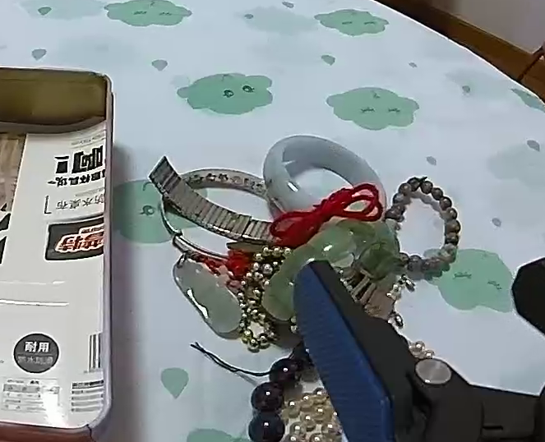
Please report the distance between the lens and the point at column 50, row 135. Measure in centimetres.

The depth is 26.8 cm.

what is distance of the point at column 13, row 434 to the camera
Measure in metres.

It's 0.127 m away.

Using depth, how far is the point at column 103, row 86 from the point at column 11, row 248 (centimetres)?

Just about 10.2 cm.

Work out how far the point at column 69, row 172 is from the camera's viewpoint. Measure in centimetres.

It's 25.2 cm away.

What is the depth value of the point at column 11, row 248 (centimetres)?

I'd say 21.4 cm.

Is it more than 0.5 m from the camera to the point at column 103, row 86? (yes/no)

no

